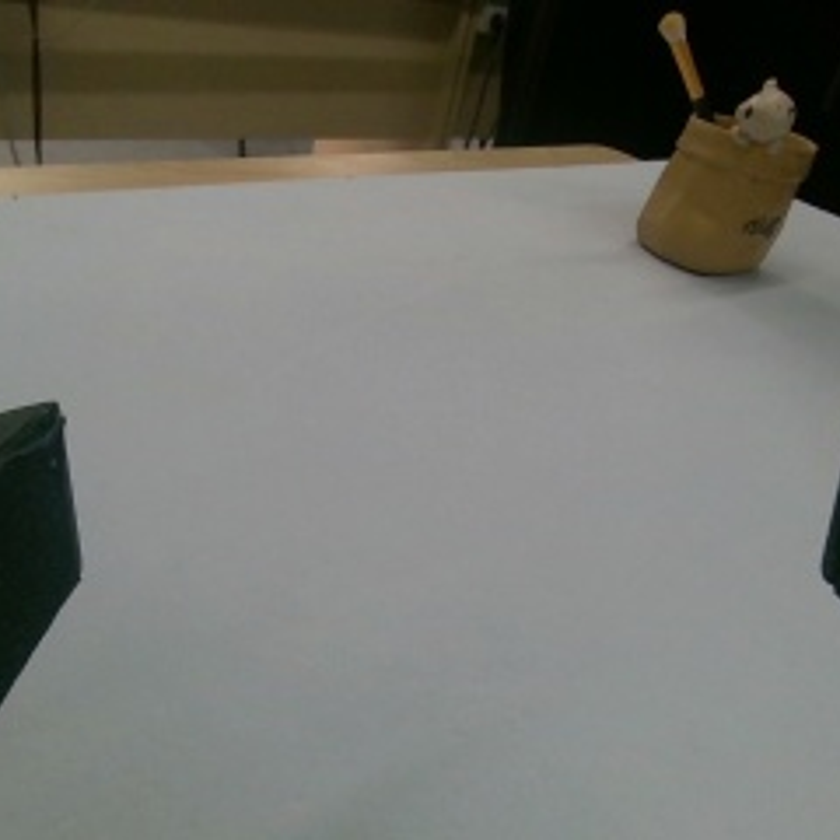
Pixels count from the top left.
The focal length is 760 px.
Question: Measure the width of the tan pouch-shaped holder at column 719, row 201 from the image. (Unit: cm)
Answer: That'd be about 7.4 centimeters.

